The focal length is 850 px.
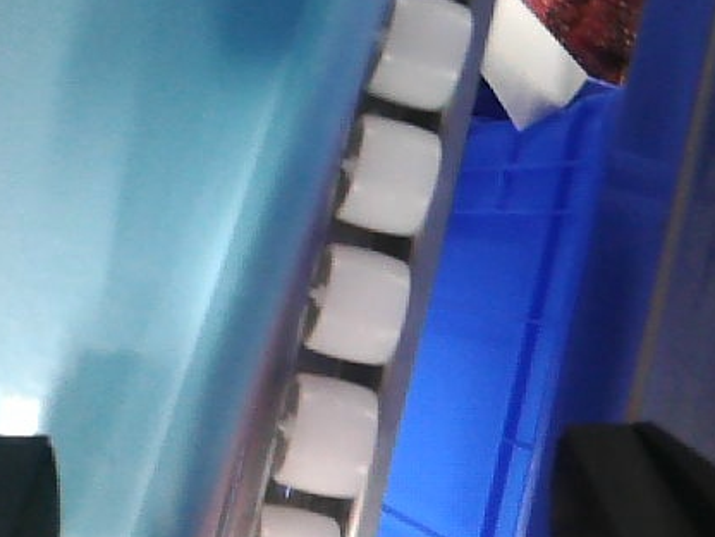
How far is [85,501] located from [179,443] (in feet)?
0.098

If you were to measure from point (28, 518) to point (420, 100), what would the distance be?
164 mm

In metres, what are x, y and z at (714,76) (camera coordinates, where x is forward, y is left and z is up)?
(0.238, -0.098, 0.053)

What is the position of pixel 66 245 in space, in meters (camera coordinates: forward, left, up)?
(0.220, 0.077, 0.006)

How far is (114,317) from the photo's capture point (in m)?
0.227

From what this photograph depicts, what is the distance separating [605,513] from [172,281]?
15.8 cm

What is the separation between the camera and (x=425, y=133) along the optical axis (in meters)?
0.228

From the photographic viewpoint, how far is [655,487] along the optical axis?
10.1 cm

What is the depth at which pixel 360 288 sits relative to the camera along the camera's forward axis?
21.8 centimetres

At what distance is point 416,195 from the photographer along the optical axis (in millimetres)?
225

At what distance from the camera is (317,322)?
215 millimetres

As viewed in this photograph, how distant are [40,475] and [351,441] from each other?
0.123 m

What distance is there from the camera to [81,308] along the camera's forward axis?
0.731ft

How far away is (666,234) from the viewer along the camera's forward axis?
0.758 feet

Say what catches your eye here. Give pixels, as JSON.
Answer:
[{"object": "blue box", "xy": [494, 317]}]
